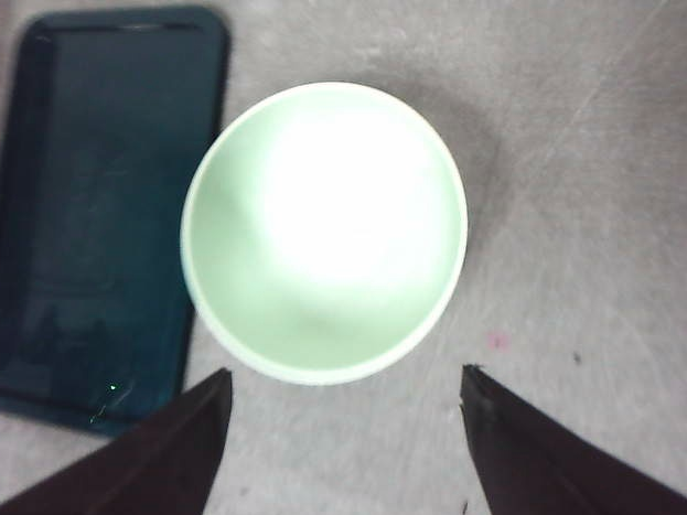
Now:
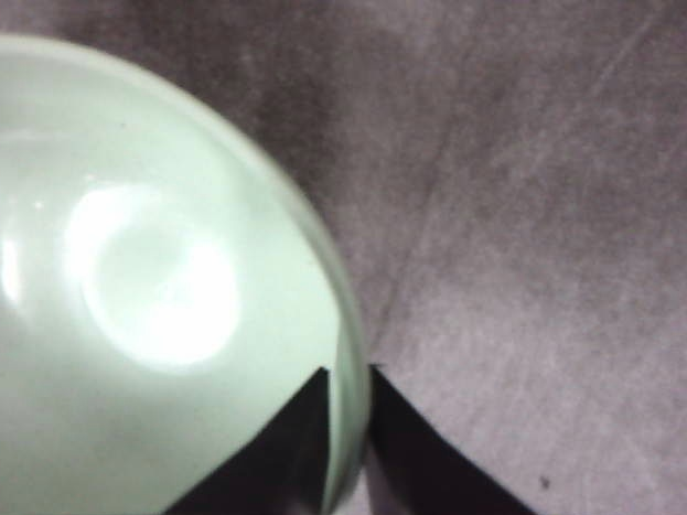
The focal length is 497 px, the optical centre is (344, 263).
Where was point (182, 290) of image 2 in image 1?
[353, 234]
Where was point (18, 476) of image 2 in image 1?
[259, 321]
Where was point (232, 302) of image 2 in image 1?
[380, 239]
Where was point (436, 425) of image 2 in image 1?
[501, 318]
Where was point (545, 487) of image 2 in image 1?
[577, 363]
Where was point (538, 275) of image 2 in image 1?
[555, 218]
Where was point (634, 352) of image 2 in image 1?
[619, 262]
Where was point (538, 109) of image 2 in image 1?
[545, 132]
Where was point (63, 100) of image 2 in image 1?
[317, 128]
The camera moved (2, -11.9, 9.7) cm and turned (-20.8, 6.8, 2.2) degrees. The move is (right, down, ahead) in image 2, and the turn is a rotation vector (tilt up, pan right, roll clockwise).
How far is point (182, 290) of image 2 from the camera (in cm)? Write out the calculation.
Match in image 1: (353, 234)
Lens distortion: small
Without the rotation = (353, 234) rotated by (20.8, -6.8, -2.2) degrees = (286, 40)
Disparity in y = 40 - 290 = -250 px
Pixels from centre = 40 - 263 = -223 px
Depth = (focal length * move down - pixels from centre * move ahead) / disparity = (497 * (-11.9) - (-223) * 9.7) / (-250) = (-5914.3 - (-2163.1)) / (-250) = -3751.2 / (-250) = 15.0 cm
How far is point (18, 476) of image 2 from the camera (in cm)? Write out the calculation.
Match in image 1: (259, 321)
Lens distortion: small
Without the rotation = (259, 321) rotated by (20.8, -6.8, -2.2) degrees = (192, 141)
Disparity in y = 141 - 476 = -335 px
Pixels from centre = 141 - 263 = -122 px
Depth = (focal length * move down - pixels from centre * move ahead) / disparity = (497 * (-11.9) - (-122) * 9.7) / (-335) = (-5914.3 - (-1183.4)) / (-335) = -4730.9 / (-335) = 14.1 cm
